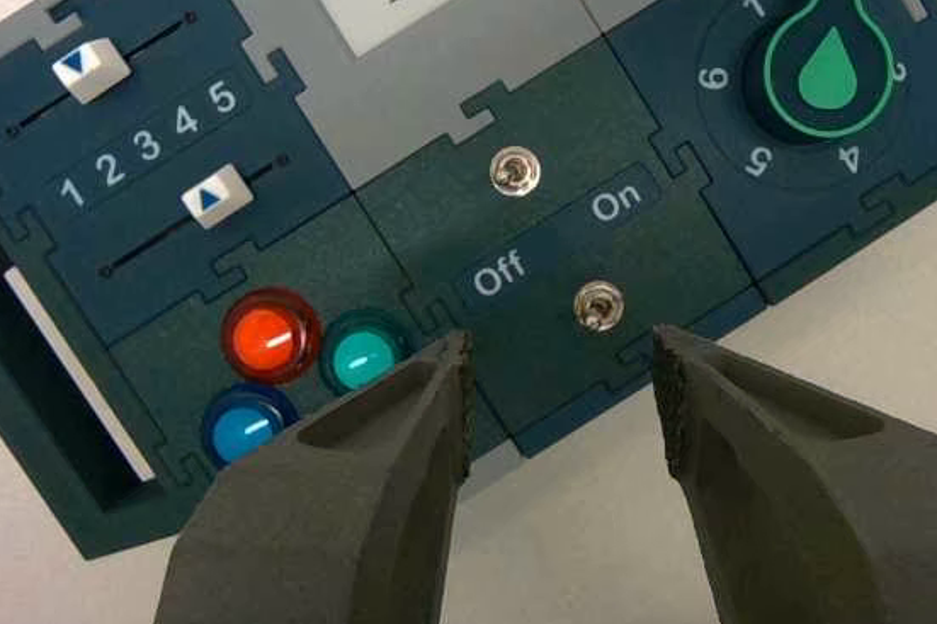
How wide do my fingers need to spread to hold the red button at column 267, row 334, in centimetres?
3.3
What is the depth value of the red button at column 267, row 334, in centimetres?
24.4
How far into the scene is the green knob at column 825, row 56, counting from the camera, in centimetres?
23.2
